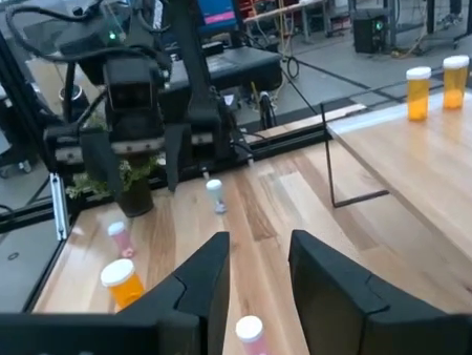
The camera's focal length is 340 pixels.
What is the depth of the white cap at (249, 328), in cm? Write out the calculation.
Real span ≈ 2.5 cm
Edges: (237, 334), (261, 323)
Span in pixels = √((261 − 237)² + (334 − 323)²) = 26 px
Distance from the camera = focal length × real span / span in pixels = 340 × 2.5 / 26 = 32.7 cm
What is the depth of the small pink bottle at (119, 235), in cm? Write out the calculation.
Real span ≈ 7.0 cm
Edges: (113, 223), (130, 258)
Span in pixels = √((130 − 113)² + (258 − 223)²) = 39 px
Distance from the camera = focal length × real span / span in pixels = 340 × 7.0 / 39 = 61.0 cm
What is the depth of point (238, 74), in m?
1.15
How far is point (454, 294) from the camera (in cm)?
37.0
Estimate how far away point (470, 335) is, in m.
0.04
